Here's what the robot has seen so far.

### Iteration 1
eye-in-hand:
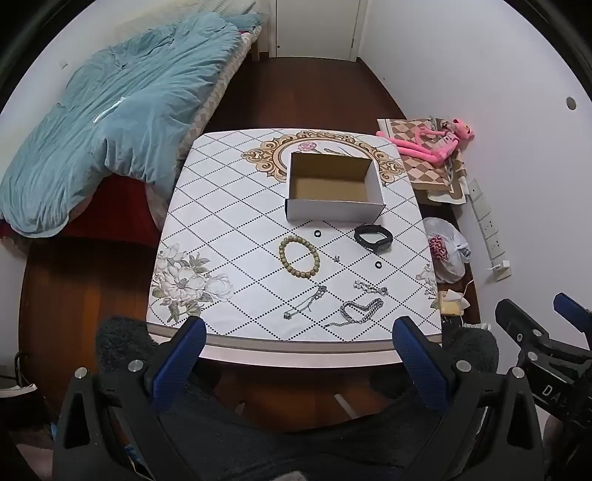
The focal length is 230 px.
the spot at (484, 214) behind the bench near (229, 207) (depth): 10.0 inches
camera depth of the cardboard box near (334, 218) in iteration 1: 16.8 inches
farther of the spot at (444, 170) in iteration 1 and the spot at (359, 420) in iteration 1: the spot at (444, 170) in iteration 1

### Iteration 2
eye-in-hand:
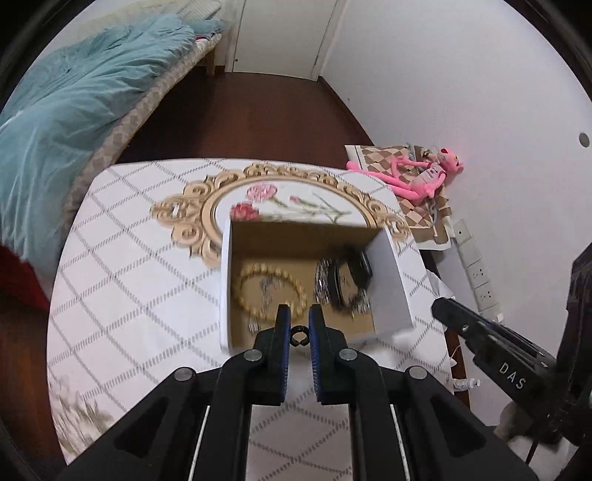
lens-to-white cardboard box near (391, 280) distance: 9.2 inches
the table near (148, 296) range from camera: 8.3 inches
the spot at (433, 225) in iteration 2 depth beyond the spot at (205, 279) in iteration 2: 20.1 inches
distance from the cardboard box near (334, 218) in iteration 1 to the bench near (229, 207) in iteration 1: 8.3 inches
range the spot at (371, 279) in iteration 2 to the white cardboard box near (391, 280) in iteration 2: 1.5 inches
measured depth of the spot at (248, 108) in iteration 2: 49.3 inches
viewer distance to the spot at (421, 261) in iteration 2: 13.1 inches
